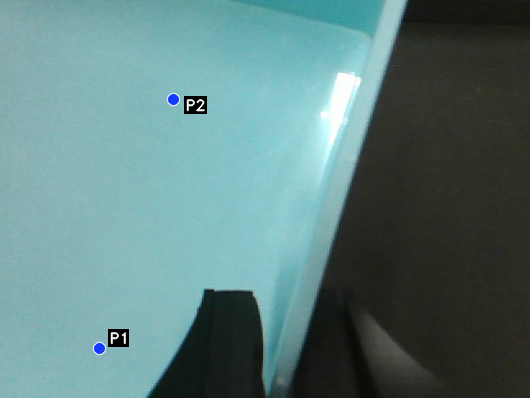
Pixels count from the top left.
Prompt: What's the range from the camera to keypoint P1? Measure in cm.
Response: Looks like 19.3 centimeters.

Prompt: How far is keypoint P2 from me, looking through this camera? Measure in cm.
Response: Maybe 20.4 centimeters.

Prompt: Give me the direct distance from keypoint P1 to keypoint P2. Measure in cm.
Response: 10.8 centimeters or so.

